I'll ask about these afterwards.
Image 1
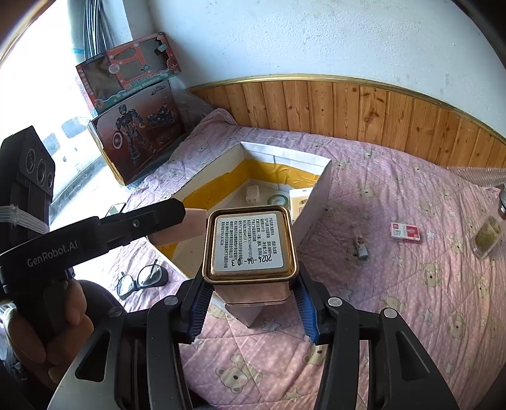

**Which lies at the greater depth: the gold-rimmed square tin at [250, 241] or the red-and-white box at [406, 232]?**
The red-and-white box.

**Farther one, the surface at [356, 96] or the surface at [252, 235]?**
The surface at [356, 96].

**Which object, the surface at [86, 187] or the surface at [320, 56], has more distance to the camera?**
The surface at [86, 187].

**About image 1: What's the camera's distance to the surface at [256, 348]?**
9.6 inches.

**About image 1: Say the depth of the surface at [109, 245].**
3.0 inches.

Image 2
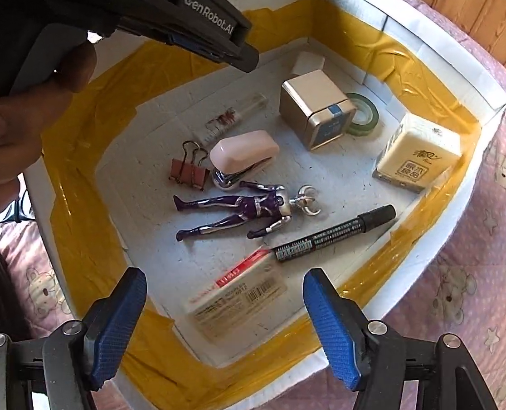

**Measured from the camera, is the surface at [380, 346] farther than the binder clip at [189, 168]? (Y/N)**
N.

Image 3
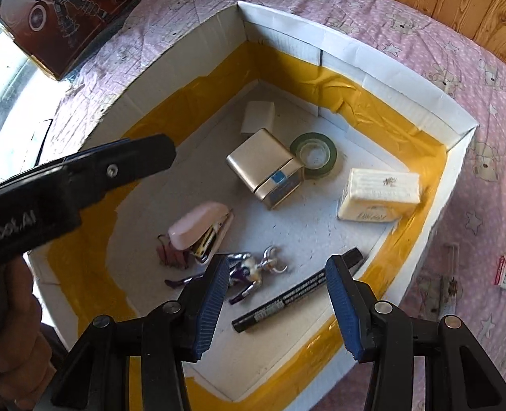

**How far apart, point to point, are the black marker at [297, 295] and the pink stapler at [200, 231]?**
4.1 inches.

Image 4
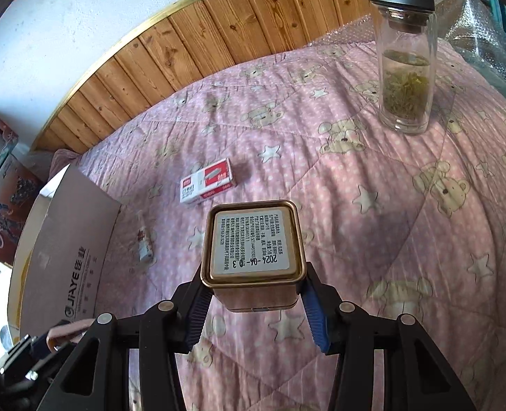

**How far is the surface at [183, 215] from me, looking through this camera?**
9.8 inches.

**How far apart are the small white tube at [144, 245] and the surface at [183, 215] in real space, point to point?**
2.5 inches.

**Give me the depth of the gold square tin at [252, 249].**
3.8 inches.

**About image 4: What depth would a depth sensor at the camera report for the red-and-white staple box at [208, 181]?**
9.4 inches.

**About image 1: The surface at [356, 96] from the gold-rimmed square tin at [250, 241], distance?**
25.0 inches.

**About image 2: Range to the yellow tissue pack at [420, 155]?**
7.3 inches.

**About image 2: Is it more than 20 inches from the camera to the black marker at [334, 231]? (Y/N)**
N.

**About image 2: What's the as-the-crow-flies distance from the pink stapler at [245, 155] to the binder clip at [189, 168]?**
2.2 inches.

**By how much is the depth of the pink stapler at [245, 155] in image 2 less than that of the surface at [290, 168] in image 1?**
7.8 inches.

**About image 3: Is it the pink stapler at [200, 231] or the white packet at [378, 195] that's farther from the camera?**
The pink stapler.

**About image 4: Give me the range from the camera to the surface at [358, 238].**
6.3 inches.

